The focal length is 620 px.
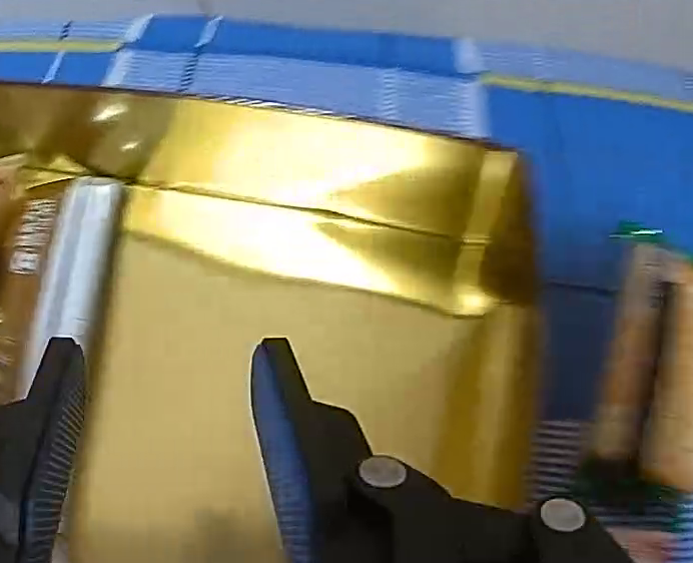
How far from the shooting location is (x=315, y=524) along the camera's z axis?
7.6 cm

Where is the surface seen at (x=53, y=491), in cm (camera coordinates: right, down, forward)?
(-3.9, 3.2, 7.8)

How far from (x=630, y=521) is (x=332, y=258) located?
0.474 feet

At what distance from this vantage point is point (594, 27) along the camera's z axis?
322 millimetres

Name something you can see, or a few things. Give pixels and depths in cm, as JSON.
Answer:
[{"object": "gold tray", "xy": [331, 294], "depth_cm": 22.1}, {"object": "long brown-and-silver stick packet", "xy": [71, 273], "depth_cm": 20.6}]

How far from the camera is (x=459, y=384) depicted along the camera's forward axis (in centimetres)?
20.4

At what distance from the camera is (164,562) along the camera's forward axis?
0.17 meters

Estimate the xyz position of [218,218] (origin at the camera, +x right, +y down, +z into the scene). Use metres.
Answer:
(-0.050, -0.024, 0.235)

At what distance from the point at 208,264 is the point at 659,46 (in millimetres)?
301

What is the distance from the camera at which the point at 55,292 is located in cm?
20.0

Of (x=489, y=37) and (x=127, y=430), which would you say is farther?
(x=489, y=37)

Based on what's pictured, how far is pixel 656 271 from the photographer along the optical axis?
0.687ft

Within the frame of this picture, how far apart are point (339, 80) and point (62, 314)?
6.46 inches

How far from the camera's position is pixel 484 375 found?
199 millimetres

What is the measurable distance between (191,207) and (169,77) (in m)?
0.08

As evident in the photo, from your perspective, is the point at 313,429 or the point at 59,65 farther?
the point at 59,65

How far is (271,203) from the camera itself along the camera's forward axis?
0.24 meters

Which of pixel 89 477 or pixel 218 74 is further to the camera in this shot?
pixel 218 74
